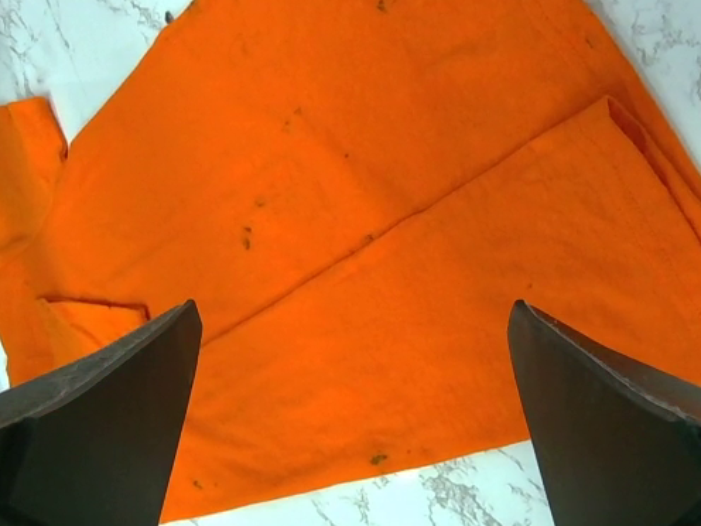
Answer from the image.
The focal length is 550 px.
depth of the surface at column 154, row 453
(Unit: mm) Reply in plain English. Maybe 120 millimetres.
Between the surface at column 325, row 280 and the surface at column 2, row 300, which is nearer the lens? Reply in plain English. I'd say the surface at column 325, row 280.
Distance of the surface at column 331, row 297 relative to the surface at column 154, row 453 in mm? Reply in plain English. I get 212 millimetres.
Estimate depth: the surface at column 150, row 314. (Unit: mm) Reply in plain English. It's roughly 430 millimetres from the lens.
